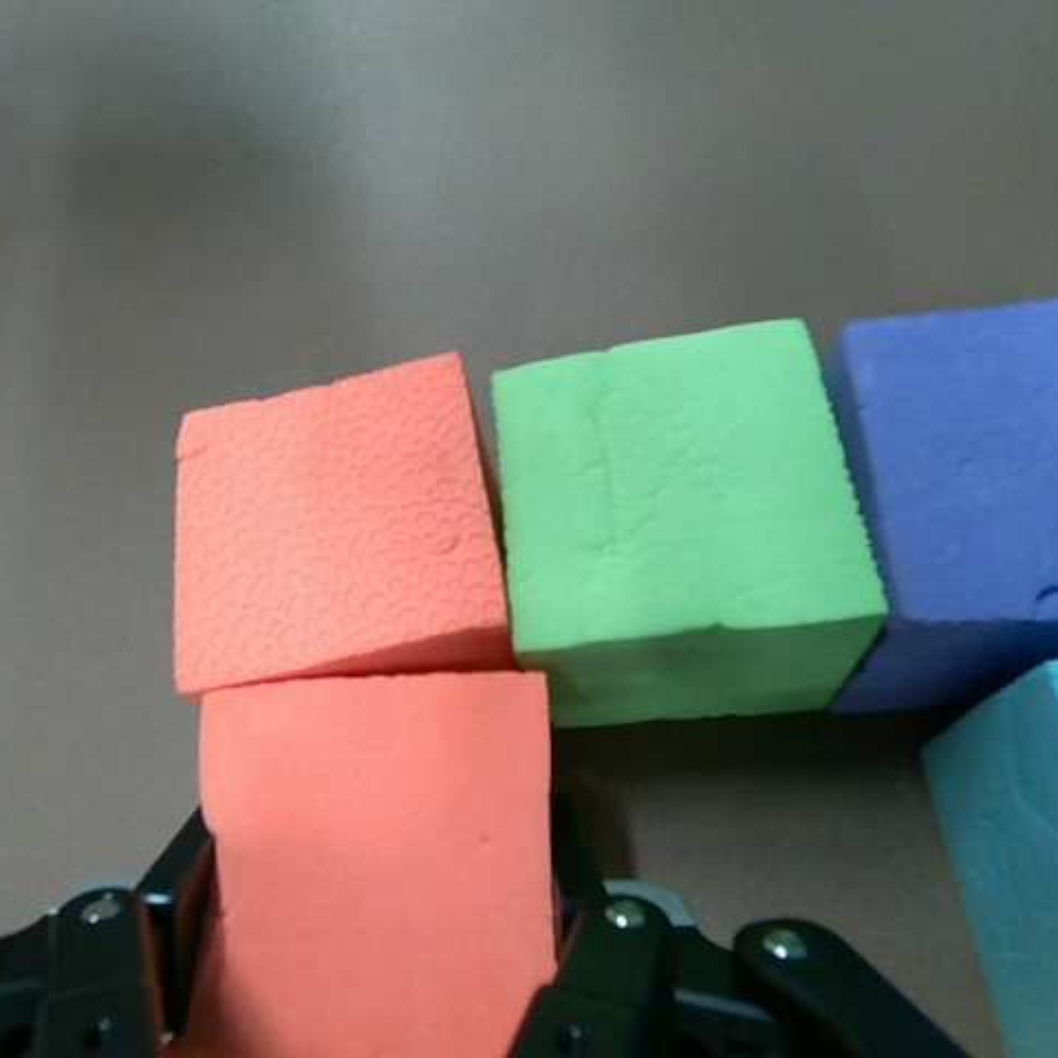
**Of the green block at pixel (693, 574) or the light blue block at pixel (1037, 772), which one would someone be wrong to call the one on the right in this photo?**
the green block

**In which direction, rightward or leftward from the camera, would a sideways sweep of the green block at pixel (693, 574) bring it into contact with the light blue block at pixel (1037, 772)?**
rightward

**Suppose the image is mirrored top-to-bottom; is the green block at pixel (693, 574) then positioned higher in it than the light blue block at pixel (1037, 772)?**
no

